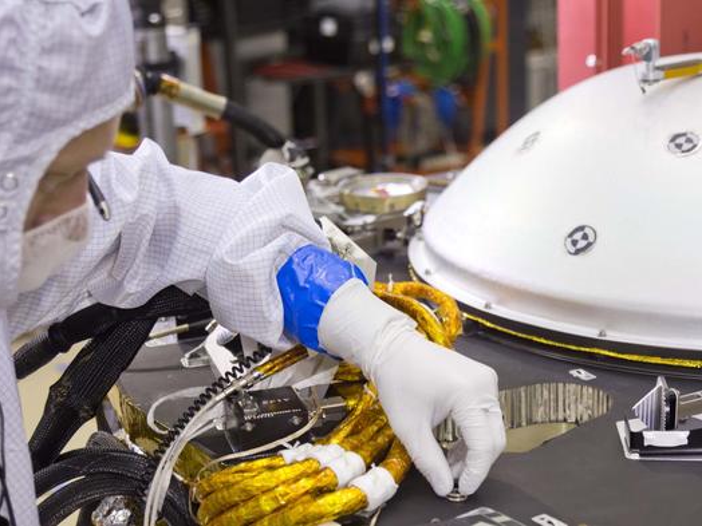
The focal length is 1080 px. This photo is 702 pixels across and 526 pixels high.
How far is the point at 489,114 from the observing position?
5902 millimetres

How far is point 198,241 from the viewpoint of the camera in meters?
1.27

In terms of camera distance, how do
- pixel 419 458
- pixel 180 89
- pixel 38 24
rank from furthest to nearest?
pixel 180 89 → pixel 419 458 → pixel 38 24

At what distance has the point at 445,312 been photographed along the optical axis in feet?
4.39

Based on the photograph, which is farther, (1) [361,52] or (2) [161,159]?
(1) [361,52]

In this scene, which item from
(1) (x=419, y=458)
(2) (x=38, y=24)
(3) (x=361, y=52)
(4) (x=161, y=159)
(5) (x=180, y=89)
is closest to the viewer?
(2) (x=38, y=24)

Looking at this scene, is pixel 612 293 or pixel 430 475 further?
pixel 612 293

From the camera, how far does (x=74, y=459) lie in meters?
1.21

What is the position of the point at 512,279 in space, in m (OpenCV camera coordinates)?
(0.22, 0.02, 1.47)

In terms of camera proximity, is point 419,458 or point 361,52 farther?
point 361,52

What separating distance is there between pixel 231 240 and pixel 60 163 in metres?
0.34

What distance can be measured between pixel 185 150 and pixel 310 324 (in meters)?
2.25

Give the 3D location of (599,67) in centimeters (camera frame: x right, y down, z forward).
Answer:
(45, -35, 194)

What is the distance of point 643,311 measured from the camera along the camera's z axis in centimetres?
134

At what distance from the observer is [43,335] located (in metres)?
1.41

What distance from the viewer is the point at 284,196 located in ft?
4.21

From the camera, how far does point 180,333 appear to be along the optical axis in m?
1.61

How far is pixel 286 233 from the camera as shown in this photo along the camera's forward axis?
1.26 m

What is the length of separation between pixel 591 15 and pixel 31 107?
4.23ft

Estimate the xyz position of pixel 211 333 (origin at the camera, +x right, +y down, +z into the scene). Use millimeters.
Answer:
(-190, 96, 1463)

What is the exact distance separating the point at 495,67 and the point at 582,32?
384 centimetres

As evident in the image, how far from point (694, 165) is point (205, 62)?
3.86 m

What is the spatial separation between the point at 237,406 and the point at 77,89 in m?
0.50
